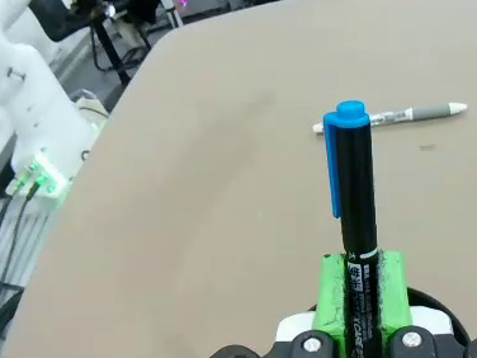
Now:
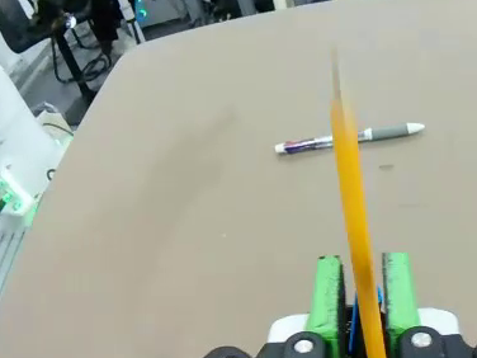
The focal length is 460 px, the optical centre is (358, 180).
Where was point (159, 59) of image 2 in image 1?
[194, 42]
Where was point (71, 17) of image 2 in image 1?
[110, 6]
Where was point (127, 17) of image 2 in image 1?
[166, 6]
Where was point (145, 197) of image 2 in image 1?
[178, 177]
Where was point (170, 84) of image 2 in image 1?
[206, 66]
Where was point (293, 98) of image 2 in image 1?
[331, 79]
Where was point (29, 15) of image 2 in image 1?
[68, 5]
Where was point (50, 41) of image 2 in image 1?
[89, 30]
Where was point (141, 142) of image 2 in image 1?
[176, 124]
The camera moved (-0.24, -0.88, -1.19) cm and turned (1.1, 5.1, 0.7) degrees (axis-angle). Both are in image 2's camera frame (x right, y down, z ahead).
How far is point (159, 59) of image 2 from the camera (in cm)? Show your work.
Same point in image 1: (194, 42)
Lens distortion: too large to triangulate
Depth by eye ~ 63.5 cm
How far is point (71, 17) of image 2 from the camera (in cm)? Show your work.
Same point in image 1: (110, 6)
Lens distortion: too large to triangulate
Depth by eye ~ 189.7 cm
